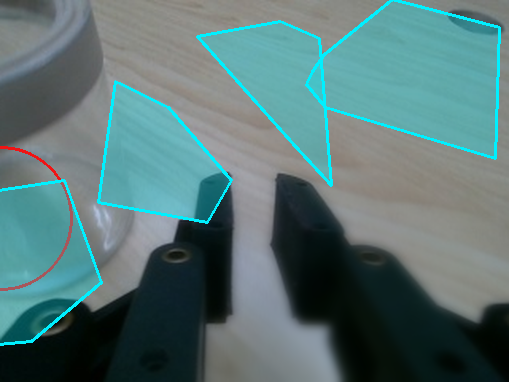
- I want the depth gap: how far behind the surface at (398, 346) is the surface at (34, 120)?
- The depth offset of the surface at (34, 120) relative to the surface at (398, 346) is 25 mm.
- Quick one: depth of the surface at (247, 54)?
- The surface at (247, 54) sits 258 mm from the camera.
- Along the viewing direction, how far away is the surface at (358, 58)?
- The depth at the surface at (358, 58) is 273 mm.
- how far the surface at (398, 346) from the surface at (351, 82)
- The estimated distance from the surface at (351, 82) to the surface at (398, 346) is 228 mm.
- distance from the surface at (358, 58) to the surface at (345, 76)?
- The distance of the surface at (358, 58) from the surface at (345, 76) is about 32 mm.
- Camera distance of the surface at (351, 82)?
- Measured from the camera, the surface at (351, 82) is 251 mm away.
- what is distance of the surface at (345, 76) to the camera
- The surface at (345, 76) appears at a camera distance of 254 mm.
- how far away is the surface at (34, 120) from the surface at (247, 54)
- The distance separating the surface at (247, 54) and the surface at (34, 120) is roughly 205 mm.
